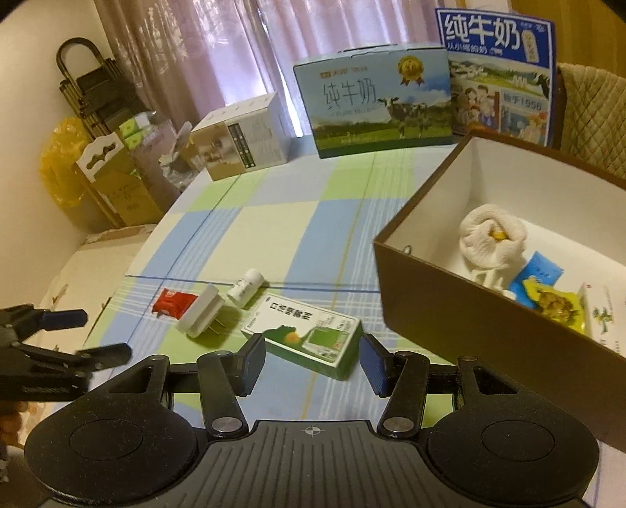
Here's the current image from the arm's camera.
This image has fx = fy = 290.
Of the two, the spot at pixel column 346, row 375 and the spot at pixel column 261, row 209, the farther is the spot at pixel column 261, row 209.
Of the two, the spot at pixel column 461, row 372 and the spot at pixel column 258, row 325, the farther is the spot at pixel column 258, row 325.
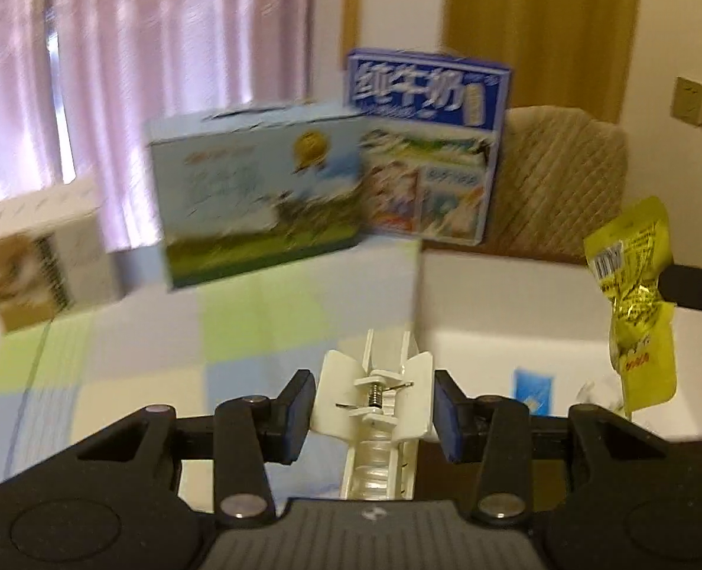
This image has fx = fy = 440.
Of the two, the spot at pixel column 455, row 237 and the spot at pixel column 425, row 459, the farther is the spot at pixel column 455, row 237.
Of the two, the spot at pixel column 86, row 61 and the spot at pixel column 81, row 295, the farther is the spot at pixel column 86, row 61.
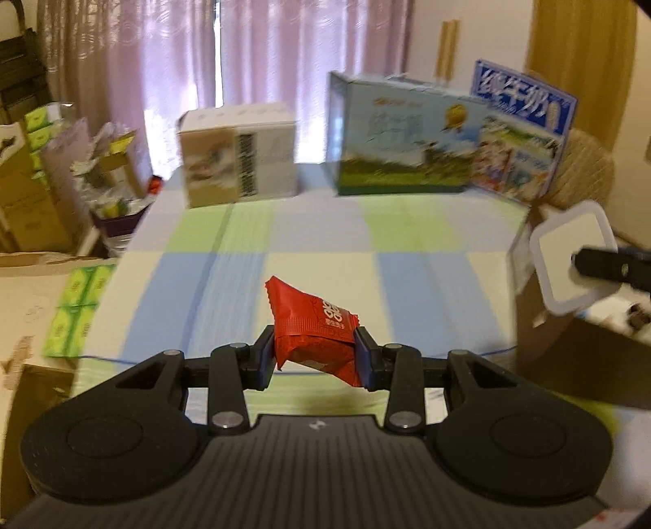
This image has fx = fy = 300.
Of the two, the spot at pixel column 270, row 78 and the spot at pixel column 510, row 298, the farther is the spot at pixel column 270, row 78.
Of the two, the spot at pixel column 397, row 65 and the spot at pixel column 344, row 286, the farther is the spot at pixel column 397, row 65.
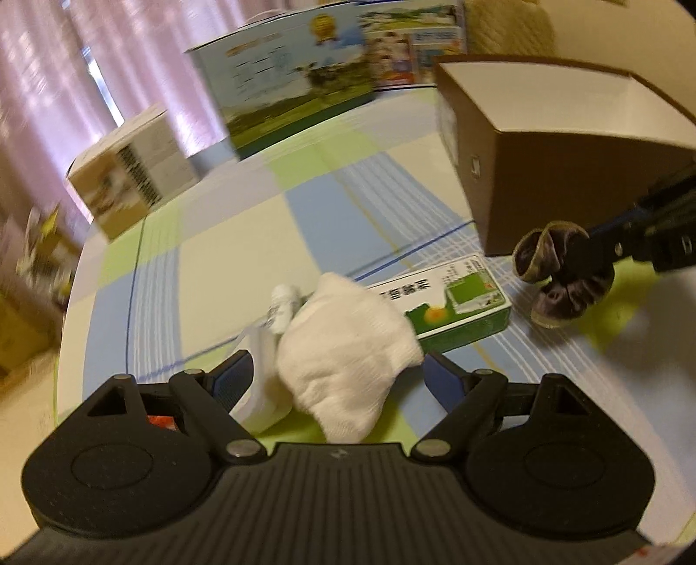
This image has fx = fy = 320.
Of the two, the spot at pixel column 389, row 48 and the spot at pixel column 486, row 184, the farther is the spot at pixel column 389, row 48.
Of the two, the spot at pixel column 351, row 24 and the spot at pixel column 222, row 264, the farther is the spot at pixel column 351, row 24.
